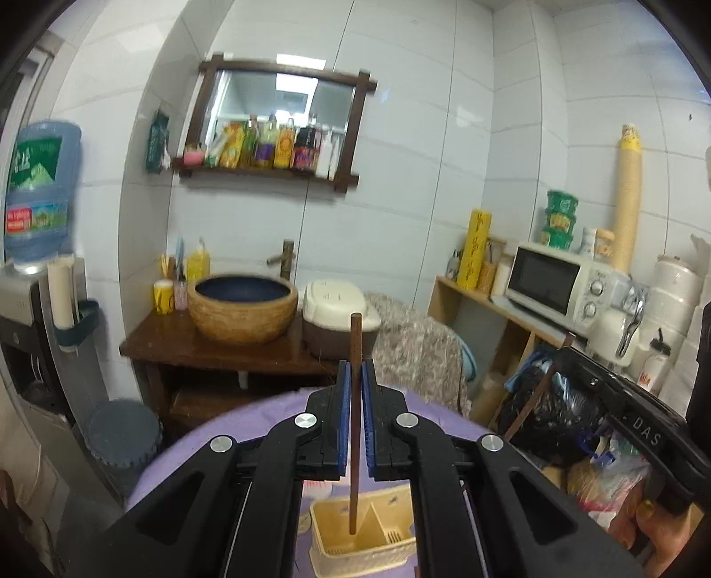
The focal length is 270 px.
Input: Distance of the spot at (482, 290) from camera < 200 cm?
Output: yes
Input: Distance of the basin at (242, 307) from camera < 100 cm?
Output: yes
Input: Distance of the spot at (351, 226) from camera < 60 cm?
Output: no
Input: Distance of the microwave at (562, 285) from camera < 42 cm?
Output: no
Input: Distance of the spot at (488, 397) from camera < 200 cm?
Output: yes
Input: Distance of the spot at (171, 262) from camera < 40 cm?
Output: no
